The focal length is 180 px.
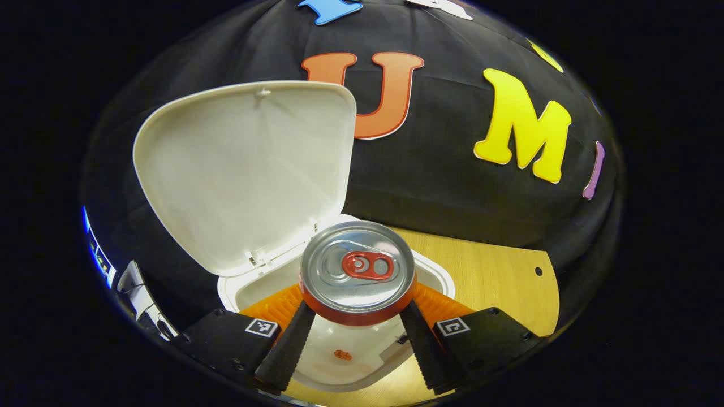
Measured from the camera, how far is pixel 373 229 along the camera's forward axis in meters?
0.106

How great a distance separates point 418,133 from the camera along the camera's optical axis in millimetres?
380

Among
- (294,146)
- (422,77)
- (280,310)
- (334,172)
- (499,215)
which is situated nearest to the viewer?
(280,310)

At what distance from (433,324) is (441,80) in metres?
0.490

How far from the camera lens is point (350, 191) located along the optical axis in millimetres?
506

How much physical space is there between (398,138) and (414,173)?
10.7 centimetres

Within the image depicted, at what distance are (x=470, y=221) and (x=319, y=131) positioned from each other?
50.9 cm

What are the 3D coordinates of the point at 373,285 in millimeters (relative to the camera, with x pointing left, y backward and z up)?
(-7, -88, -47)

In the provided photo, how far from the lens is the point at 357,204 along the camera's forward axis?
52.4 cm

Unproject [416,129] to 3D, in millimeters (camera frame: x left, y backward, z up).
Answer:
(-133, -376, 210)

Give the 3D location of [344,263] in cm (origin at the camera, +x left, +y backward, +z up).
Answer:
(0.9, -9.4, -3.4)

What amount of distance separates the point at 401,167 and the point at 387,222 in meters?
0.200

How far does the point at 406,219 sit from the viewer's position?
52.4 cm

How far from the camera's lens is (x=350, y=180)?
48.6cm

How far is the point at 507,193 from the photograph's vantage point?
15.22 inches

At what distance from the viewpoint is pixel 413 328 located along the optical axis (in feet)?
0.264

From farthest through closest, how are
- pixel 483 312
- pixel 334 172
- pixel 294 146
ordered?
1. pixel 334 172
2. pixel 294 146
3. pixel 483 312

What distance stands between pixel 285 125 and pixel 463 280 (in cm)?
53.3

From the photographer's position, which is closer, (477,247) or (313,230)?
(313,230)

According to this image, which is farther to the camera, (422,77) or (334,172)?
(422,77)

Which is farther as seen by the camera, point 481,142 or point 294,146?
point 481,142

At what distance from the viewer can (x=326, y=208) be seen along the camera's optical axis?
221mm

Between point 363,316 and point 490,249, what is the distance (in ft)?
2.000
